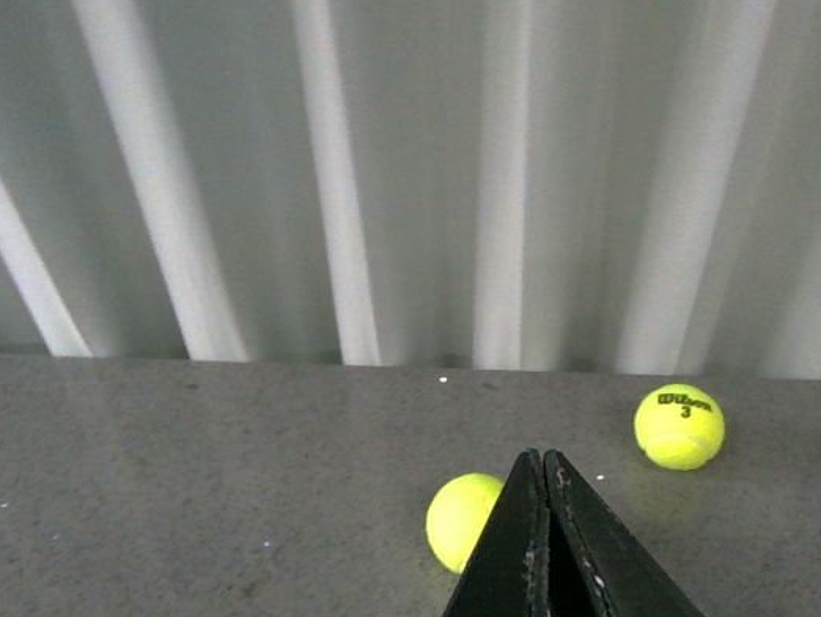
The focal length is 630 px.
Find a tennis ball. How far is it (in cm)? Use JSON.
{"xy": [680, 421], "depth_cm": 48.6}
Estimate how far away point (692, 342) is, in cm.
60.7
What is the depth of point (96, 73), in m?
0.475
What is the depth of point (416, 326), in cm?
61.7
